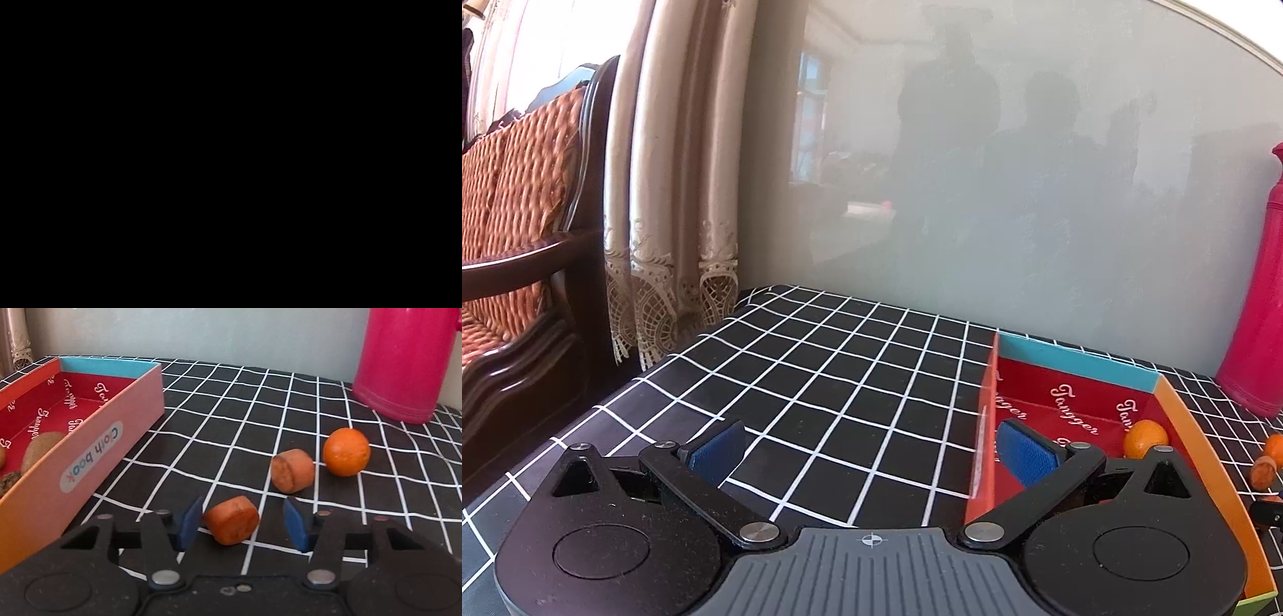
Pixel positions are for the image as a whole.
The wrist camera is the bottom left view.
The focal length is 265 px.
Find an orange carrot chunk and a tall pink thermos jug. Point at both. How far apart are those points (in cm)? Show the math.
Orange carrot chunk: pixel (231, 519), depth ≈ 14.0 cm
Tall pink thermos jug: pixel (417, 316), depth ≈ 23.8 cm
Difference in the image plane ≈ 28.3 cm
Depth difference = 23.8 − 14.0 = 9.8 cm
Distance = √(difference in the image plane² + depth difference²) = √(28.3² + 9.8²) = 29.9 cm
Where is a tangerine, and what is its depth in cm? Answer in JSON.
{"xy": [346, 457], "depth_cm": 19.2}
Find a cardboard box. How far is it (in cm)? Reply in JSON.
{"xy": [84, 461], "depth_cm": 15.9}
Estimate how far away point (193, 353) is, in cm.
45.6
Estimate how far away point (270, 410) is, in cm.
29.5
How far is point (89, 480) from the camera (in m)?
0.168
